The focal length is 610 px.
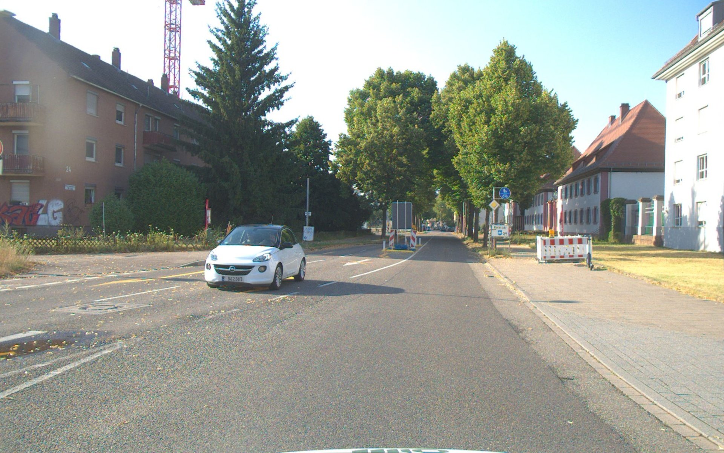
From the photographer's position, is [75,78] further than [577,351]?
Yes

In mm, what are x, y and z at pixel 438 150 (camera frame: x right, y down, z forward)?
(7785, -7535, 66951)

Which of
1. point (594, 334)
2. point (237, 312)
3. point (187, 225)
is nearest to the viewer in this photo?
point (594, 334)

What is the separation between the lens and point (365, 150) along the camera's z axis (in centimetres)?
5233

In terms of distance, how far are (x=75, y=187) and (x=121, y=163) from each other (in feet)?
24.4

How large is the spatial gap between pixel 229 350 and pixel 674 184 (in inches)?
1595

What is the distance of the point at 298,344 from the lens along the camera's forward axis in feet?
25.4

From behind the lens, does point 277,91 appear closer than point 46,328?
No

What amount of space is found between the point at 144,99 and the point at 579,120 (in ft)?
105

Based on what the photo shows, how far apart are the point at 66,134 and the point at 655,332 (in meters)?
34.8

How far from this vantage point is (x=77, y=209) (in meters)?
36.8

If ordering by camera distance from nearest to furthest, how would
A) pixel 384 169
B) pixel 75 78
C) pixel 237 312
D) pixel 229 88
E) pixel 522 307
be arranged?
pixel 237 312 < pixel 522 307 < pixel 75 78 < pixel 229 88 < pixel 384 169

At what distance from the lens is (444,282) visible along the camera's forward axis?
1791 centimetres

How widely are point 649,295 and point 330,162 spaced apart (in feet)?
184

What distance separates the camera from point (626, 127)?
207 ft

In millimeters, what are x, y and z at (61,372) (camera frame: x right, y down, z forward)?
(-3095, 1440, 6147)

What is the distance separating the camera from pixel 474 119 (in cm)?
3269

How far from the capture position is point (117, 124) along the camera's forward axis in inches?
1620

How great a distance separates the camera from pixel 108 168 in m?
40.0

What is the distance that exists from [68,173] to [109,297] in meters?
27.0

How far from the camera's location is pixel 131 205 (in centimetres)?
3873

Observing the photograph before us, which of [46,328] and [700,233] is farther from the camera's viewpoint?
[700,233]

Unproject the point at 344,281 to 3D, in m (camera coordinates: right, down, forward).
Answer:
(-0.65, 1.53, 16.70)
